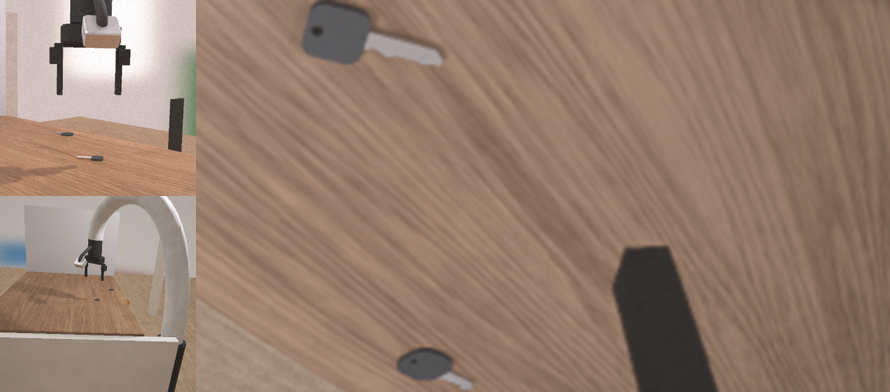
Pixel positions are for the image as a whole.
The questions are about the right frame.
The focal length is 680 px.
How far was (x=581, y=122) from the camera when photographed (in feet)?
0.780

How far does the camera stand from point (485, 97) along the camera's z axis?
22.4cm

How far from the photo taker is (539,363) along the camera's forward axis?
347 mm

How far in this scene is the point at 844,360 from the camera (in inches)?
15.95

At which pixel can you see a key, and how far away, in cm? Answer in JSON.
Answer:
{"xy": [356, 36], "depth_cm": 19.5}

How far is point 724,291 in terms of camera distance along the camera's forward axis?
32.5cm

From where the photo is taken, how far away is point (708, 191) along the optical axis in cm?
27.3

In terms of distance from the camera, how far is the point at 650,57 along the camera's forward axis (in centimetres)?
22.3
